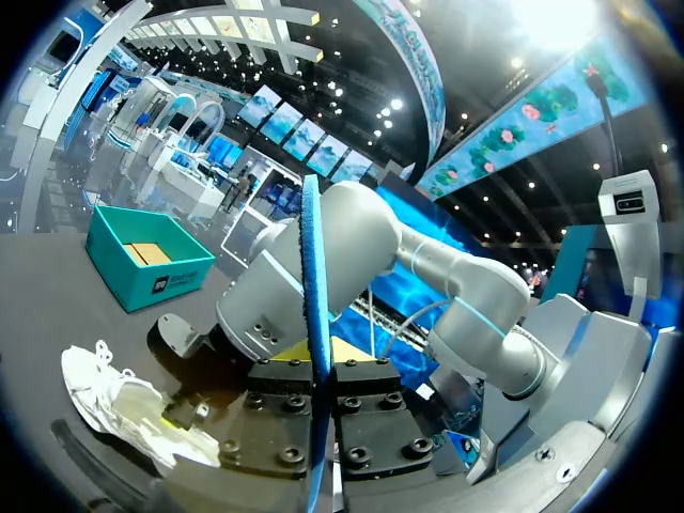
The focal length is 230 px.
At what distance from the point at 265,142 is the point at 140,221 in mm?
6916

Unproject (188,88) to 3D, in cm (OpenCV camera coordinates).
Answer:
(-376.0, -433.0, 369.6)

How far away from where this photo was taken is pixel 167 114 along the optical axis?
363.4 centimetres

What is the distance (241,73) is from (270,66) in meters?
1.43

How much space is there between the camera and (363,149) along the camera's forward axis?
645.8 cm

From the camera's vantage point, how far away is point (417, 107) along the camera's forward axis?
3.68 metres

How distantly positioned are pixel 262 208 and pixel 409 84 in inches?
201.79

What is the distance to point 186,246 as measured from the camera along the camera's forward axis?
0.71 meters

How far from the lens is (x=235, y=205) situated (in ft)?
19.91

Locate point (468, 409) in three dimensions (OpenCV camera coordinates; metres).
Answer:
(1.262, 1.448, 1.470)

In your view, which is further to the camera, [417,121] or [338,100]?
[338,100]

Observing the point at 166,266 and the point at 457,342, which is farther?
the point at 166,266

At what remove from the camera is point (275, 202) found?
6.45m

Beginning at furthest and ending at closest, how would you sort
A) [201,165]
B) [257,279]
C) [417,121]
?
[201,165], [417,121], [257,279]

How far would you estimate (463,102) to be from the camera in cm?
312.7

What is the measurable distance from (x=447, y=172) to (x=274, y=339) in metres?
5.91

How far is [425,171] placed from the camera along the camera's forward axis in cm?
538.7

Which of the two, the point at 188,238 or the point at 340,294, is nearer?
the point at 340,294

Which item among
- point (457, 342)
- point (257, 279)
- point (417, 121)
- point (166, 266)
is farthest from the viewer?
point (417, 121)

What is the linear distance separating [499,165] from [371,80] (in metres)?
3.26

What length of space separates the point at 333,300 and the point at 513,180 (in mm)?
5580

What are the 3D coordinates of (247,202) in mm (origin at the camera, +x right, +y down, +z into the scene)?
(-2501, -1533, 6085)

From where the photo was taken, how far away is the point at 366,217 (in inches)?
7.33
